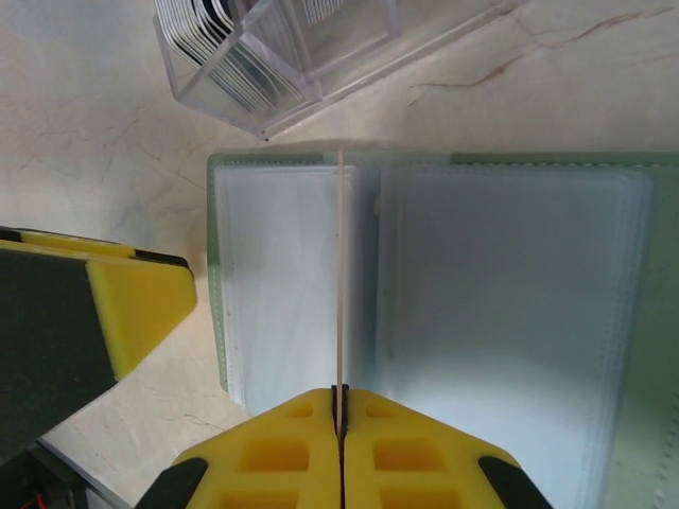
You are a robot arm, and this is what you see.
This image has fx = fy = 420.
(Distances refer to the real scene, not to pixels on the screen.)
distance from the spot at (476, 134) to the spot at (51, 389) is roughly 13.2 cm
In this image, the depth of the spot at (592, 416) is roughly 10.3 cm.
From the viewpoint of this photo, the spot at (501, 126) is 10.5 cm away.
